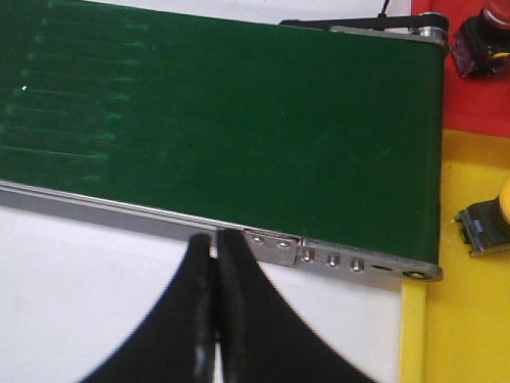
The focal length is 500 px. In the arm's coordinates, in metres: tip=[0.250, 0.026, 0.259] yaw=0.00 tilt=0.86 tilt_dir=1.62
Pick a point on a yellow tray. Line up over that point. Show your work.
Yellow tray: pixel (472, 324)
Going straight down, the gripper lands at: (247, 362)
Offset right in the image: about 0.147 m
Offset up in the image: about 0.020 m
Image right, in the arm's axes = (cos(yaw), sin(yaw)) = (cos(0.00), sin(0.00)) = (1.000, 0.000)
Image up, in the arm's axes = (-sin(yaw), cos(yaw)) = (0.000, 1.000)
Move = offset right * image right + offset up * image up = 0.147 * (1.000, 0.000) + 0.020 * (0.000, 1.000) = (0.147, 0.020) m
Goal = tip + move = (0.250, 0.026) + (0.147, 0.020) = (0.397, 0.046) m
Distance to move = sqrt(0.147^2 + 0.020^2) = 0.148 m
Lined up before the move (within 0.02 m)? 0.148 >= 0.02, so no
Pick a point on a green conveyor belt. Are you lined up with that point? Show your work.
Green conveyor belt: pixel (298, 131)
Going straight down, the gripper lands at: (247, 362)
Offset right in the image: about 0.040 m
Offset up in the image: about 0.127 m
Image right, in the arm's axes = (cos(yaw), sin(yaw)) = (cos(0.00), sin(0.00)) = (1.000, 0.000)
Image up, in the arm's axes = (-sin(yaw), cos(yaw)) = (0.000, 1.000)
Move = offset right * image right + offset up * image up = 0.040 * (1.000, 0.000) + 0.127 * (0.000, 1.000) = (0.040, 0.127) m
Goal = tip + move = (0.250, 0.026) + (0.040, 0.127) = (0.290, 0.153) m
Distance to move = sqrt(0.040^2 + 0.127^2) = 0.133 m
Lined up (within 0.02 m)? 0.133 >= 0.02, so no
